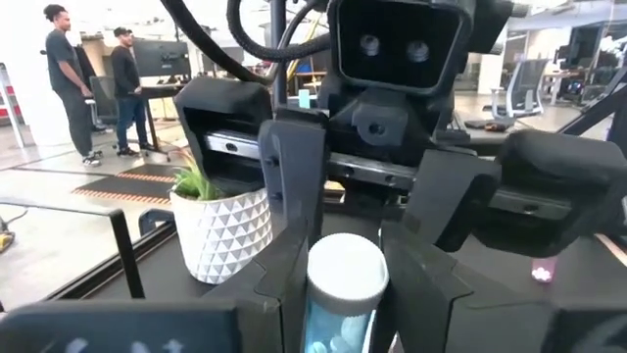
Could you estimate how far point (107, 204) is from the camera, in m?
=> approx. 2.853 m
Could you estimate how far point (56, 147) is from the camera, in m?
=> approx. 4.704 m
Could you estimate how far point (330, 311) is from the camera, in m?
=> approx. 0.089 m
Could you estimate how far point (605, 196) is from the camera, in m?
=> approx. 0.117 m
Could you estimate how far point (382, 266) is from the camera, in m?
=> approx. 0.094 m
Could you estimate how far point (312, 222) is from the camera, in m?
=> approx. 0.129 m
